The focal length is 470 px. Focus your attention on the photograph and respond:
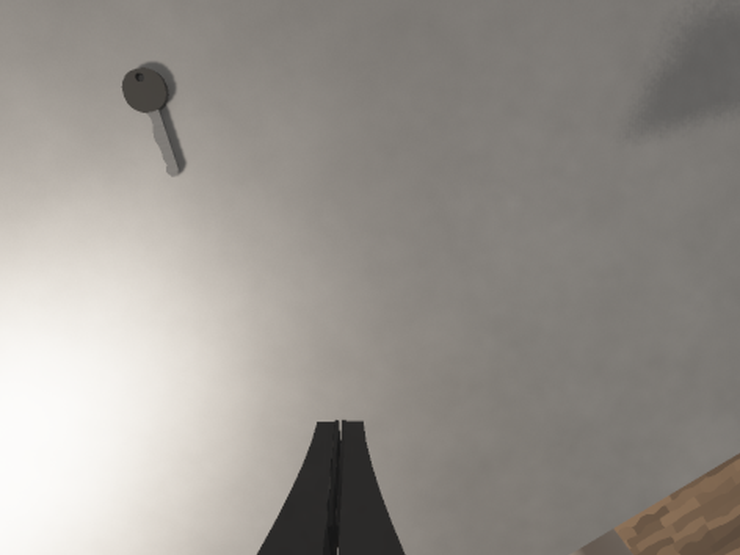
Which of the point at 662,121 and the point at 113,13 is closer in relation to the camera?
the point at 113,13

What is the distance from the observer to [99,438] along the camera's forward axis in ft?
0.861

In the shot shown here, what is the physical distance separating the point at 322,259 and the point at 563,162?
5.26 inches

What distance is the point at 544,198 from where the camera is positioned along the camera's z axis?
24.4cm

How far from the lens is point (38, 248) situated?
23.7 centimetres

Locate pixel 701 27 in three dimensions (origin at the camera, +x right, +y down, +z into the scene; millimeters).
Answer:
(162, -123, 228)

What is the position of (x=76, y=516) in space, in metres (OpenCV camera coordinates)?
(-0.168, 0.137, 0.273)

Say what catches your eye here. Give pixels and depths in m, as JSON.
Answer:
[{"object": "key", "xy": [151, 104], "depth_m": 0.221}]

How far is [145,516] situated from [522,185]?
281 mm

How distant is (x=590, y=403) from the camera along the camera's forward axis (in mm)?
273

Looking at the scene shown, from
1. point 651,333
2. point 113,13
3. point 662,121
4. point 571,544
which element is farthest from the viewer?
point 571,544

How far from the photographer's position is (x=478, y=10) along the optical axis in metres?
0.222

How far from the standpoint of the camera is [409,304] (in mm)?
254

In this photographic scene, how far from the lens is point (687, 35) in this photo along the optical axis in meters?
0.229

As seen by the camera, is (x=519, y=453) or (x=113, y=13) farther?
(x=519, y=453)

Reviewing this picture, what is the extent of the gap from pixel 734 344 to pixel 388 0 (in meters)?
0.266

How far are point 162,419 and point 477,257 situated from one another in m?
0.193

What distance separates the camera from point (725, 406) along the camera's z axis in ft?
0.913
